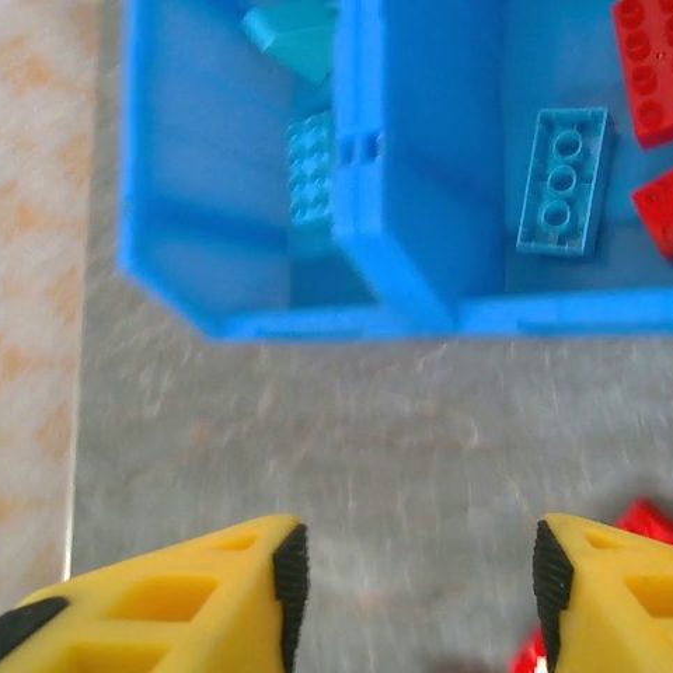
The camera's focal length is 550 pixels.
Q: Okay, and how long is the light-blue lego near column 574, row 139, in centimetres? Leave out the unit.
A: 6.7
Q: is the light-blue lego near column 574, row 139 thinner than 1.8 centimetres across
Return a boolean.
A: false
Q: What's the depth of the light-blue lego near column 574, row 139 in this frame, in centimetres? Leave out the unit.
A: 25.0
Q: Checking: how far is the red lego near column 658, row 31 from my camera right now, in centimetres? Leave out the unit.
A: 23.4
